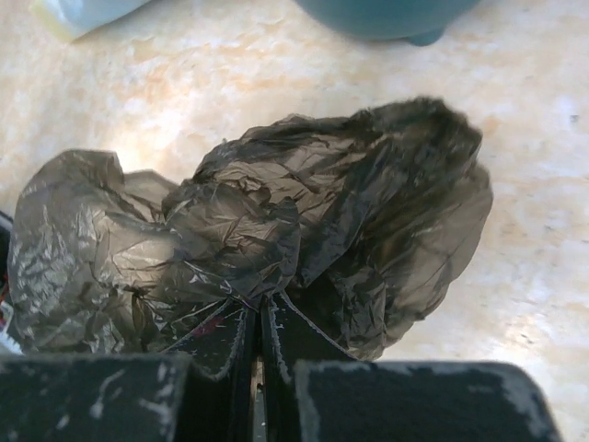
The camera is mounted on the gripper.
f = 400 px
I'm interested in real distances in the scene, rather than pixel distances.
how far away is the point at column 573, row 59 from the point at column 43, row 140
Just about 53.0cm.
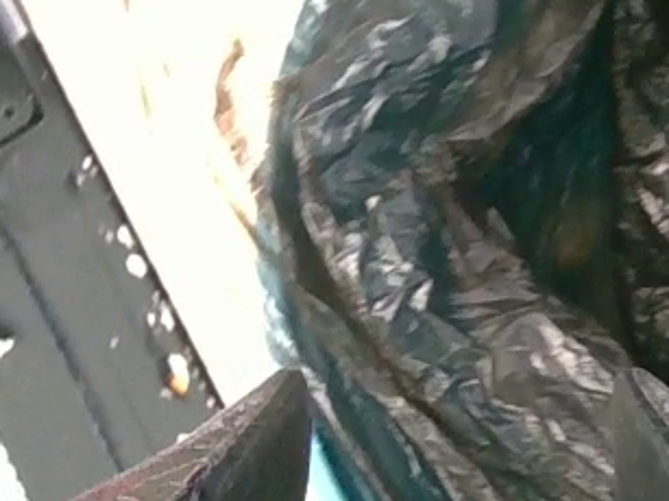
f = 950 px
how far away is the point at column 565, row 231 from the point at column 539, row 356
Just about 7.8cm.
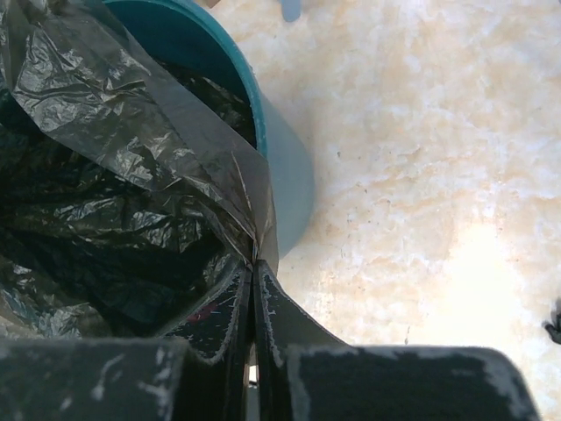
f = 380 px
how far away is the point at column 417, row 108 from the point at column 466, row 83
Just about 5.7cm.
